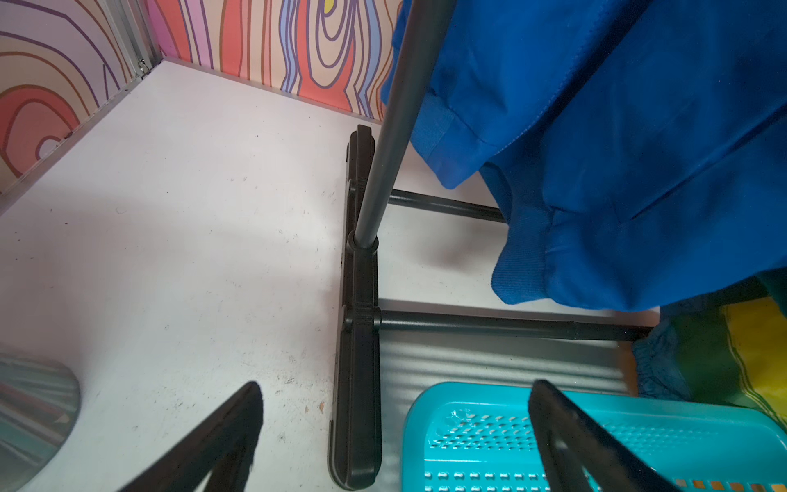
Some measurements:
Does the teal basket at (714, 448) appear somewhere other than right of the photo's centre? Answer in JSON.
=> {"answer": "no"}
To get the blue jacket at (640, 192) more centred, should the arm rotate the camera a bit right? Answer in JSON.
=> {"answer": "yes"}
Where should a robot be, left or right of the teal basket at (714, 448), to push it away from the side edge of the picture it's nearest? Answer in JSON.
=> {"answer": "right"}
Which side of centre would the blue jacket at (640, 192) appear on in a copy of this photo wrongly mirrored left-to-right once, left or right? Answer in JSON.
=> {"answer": "left"}
